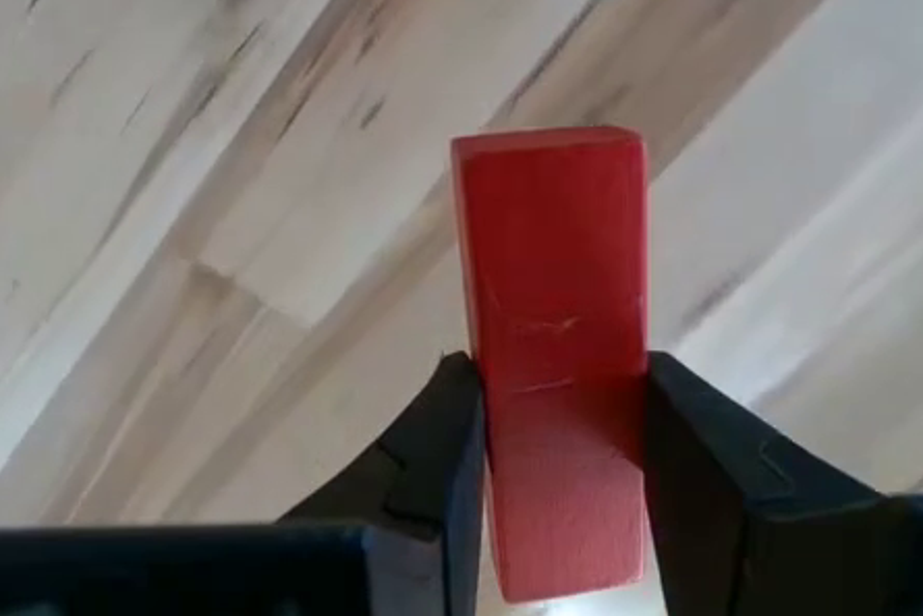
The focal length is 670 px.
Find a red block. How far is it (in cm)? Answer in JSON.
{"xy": [548, 183], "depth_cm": 8.6}
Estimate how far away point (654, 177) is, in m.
0.174
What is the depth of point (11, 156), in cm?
15.0
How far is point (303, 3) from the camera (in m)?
0.144
